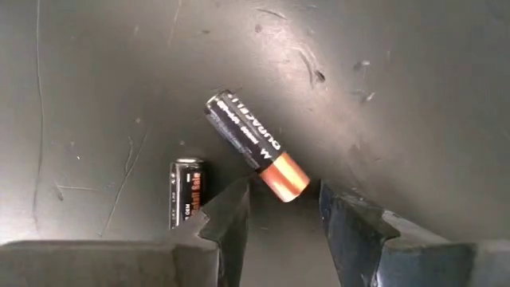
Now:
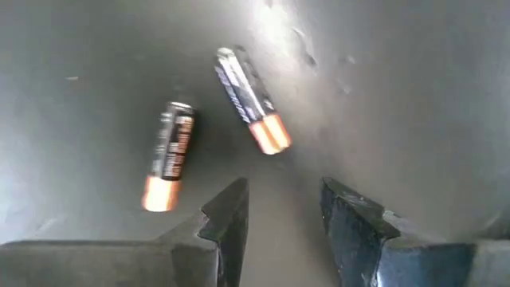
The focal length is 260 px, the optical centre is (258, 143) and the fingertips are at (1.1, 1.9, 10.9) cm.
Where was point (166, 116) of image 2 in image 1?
[174, 176]
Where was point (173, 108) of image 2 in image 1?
[178, 166]
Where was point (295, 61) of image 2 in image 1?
[303, 82]
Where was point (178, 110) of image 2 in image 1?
[183, 168]
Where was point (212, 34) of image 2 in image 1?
[207, 76]
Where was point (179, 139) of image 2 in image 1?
[192, 199]
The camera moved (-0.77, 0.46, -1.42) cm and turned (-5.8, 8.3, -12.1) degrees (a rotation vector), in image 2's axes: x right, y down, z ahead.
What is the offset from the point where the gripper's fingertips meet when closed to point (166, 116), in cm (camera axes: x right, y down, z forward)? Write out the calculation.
Same point in image 1: (174, 176)
Lens distortion: small
With the camera's turn undone = (174, 176) rotated by (5.8, -8.3, 12.1) degrees = (128, 127)
Shift in x = 128 - 166 = -38 px
Pixels from centre = 128 - 258 = -130 px
Depth = (focal length * move right - pixels from centre * move ahead) / shift = (260 * (-0.77) - (-130) * (-1.42)) / (-38) = (-200.2 - 184.6) / (-38) = -384.8 / (-38) = 10.1 cm
Right of the camera = (x - centre x) * depth / focal length = (166 - 258) * 10.1 / 260 = -3.6 cm
Down from the camera = (y - centre y) * depth / focal length = (116 - 143) * 10.1 / 260 = -1.0 cm
From the fingertips = (right, down, depth) - fingertips = (-3.6, -1.0, 10.1) - (1.1, 1.9, 10.9) = (-4.7, -2.9, -0.8) cm
Between the fingers? no
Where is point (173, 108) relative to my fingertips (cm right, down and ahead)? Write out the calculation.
Same point in image 1: (178, 166)
Lens distortion: small
With the camera's turn undone = (178, 166) rotated by (5.8, -8.3, 12.1) degrees = (134, 118)
Shift in x = 134 - 173 = -39 px
Pixels from centre = 134 - 258 = -124 px
Depth = (focal length * move right - pixels from centre * move ahead) / shift = (260 * (-0.77) - (-124) * (-1.42)) / (-39) = (-200.2 - 176.08) / (-39) = -376.28 / (-39) = 9.6 cm
Right of the camera = (x - centre x) * depth / focal length = (173 - 258) * 9.6 / 260 = -3.1 cm
Down from the camera = (y - centre y) * depth / focal length = (108 - 143) * 9.6 / 260 = -1.3 cm
From the fingertips = (right, down, depth) - fingertips = (-3.1, -1.3, 9.6) - (1.1, 1.9, 10.9) = (-4.2, -3.2, -1.3) cm
Between the fingers? no
